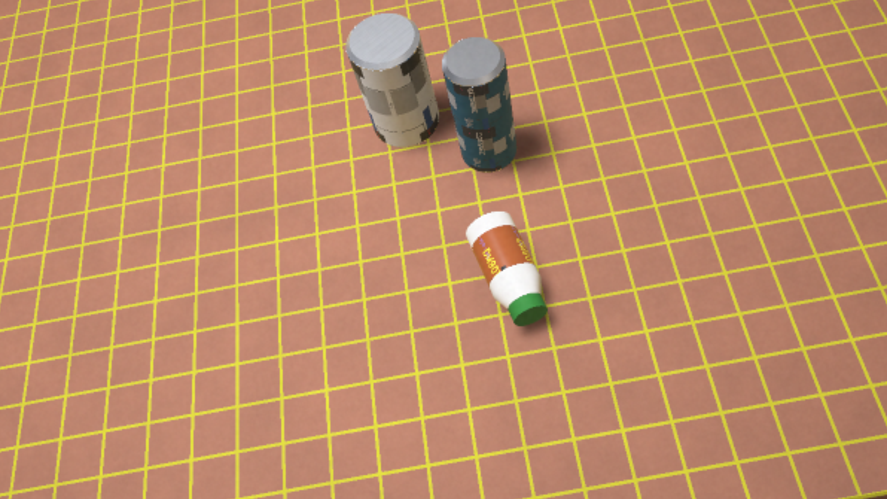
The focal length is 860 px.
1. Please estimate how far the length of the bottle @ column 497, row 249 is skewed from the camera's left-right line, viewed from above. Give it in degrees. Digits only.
70
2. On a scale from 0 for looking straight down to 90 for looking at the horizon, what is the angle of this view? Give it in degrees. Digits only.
30
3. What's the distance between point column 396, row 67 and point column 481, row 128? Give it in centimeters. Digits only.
9.0
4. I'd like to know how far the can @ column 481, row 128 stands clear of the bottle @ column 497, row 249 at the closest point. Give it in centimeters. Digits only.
6.4
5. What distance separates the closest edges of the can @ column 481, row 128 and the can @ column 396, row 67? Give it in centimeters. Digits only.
3.2
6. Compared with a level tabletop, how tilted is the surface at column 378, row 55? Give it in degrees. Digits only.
2
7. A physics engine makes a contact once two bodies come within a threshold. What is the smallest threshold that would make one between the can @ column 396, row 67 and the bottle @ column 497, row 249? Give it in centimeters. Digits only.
12.5
